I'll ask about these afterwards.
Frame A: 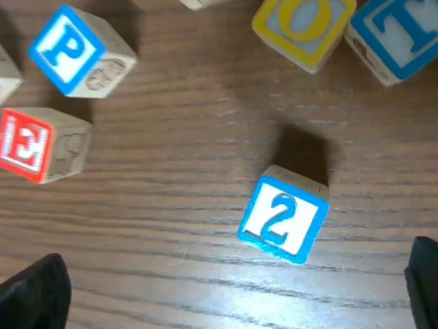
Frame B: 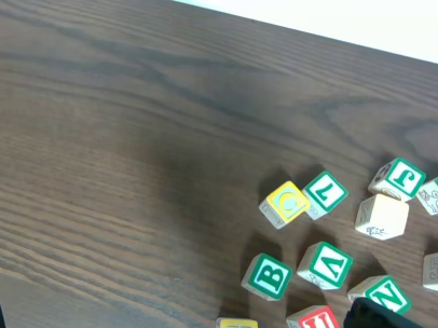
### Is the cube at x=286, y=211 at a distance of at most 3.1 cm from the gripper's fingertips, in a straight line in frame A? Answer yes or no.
No.

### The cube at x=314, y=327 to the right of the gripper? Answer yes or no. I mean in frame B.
Yes.

